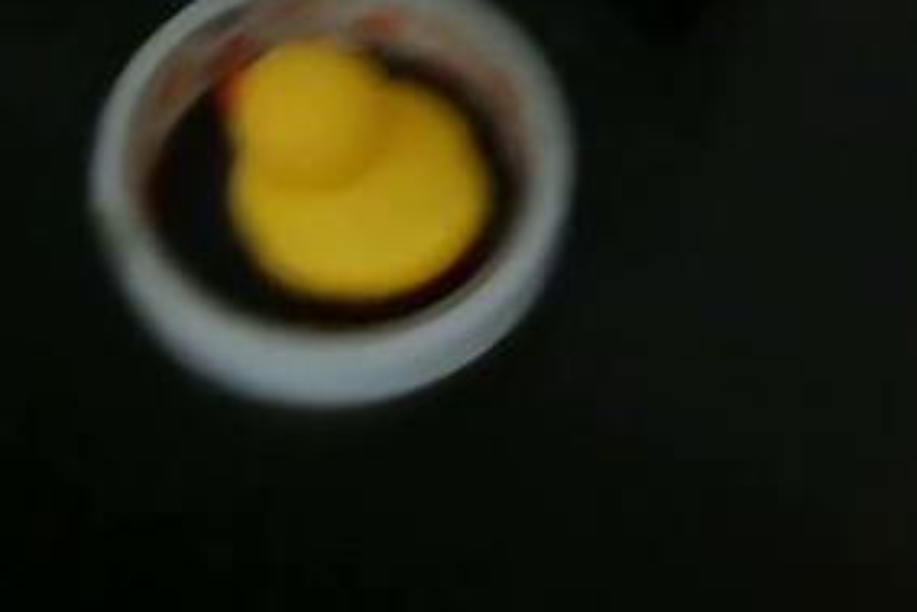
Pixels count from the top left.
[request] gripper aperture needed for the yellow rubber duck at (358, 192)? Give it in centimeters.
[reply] 5.0
